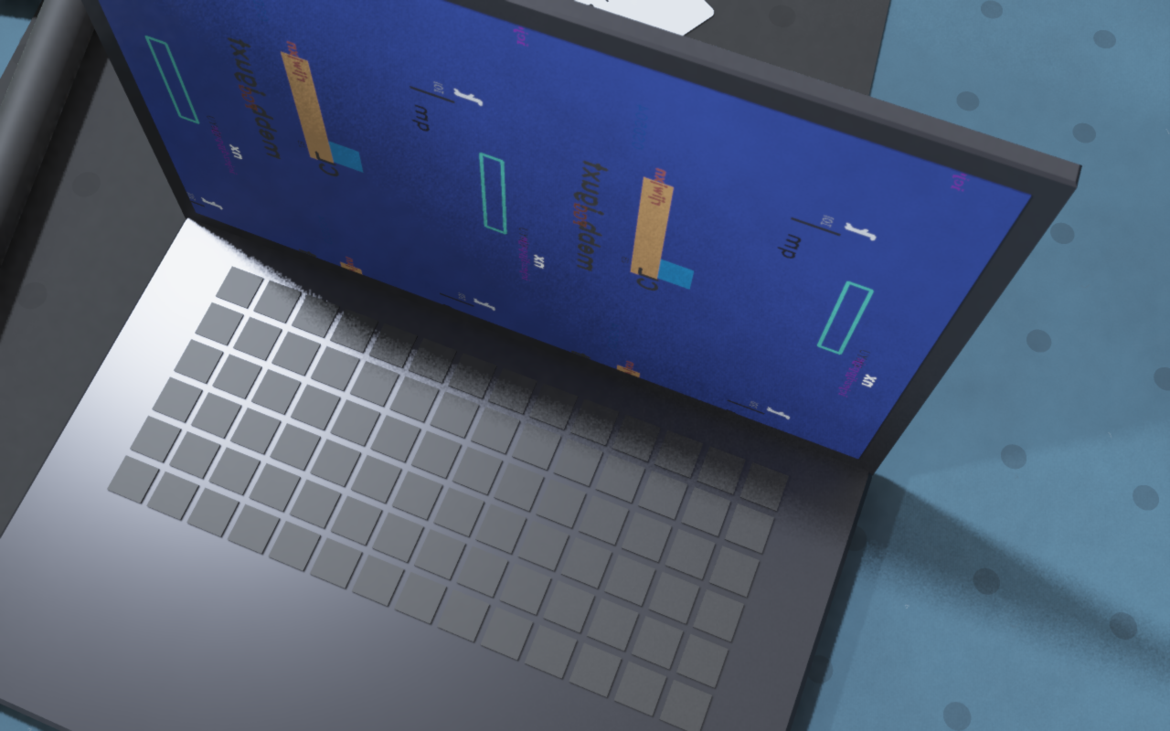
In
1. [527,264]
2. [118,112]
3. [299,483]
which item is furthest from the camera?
[118,112]

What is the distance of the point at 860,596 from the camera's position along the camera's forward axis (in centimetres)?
46.8

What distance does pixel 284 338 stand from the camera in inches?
19.50

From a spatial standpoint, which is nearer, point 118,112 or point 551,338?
point 551,338

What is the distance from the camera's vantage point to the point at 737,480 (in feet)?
1.545

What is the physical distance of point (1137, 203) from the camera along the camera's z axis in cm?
53.0

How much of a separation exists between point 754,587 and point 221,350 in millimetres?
250

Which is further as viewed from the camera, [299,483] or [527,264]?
[299,483]

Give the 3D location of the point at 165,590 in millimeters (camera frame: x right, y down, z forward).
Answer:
(-170, 92, 459)

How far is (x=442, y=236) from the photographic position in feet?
1.450

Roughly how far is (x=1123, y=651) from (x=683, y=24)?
35.0 centimetres

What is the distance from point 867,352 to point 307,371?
239mm

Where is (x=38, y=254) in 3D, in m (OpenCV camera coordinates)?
(-0.254, -0.052, 0.525)

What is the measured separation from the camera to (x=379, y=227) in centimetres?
45.6

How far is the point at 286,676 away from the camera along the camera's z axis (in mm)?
446

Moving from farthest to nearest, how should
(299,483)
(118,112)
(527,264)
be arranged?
(118,112) → (299,483) → (527,264)

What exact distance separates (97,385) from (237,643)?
0.432 feet

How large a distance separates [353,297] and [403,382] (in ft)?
0.156

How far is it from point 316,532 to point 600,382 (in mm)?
135

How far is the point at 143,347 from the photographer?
1.626ft

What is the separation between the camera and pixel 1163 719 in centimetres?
45.0

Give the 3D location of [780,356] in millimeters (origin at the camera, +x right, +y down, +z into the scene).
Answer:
(73, -3, 422)

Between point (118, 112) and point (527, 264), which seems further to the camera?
point (118, 112)
